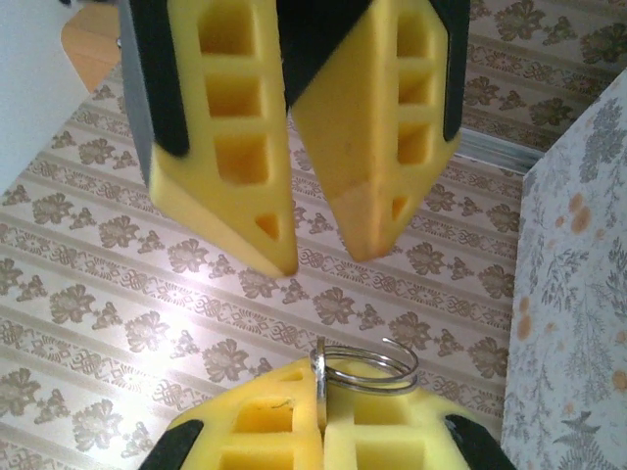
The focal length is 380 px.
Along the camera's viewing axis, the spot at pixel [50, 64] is 2051 mm out.
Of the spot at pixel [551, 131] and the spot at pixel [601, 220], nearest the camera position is the spot at pixel [601, 220].
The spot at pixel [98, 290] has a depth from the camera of 632 mm.
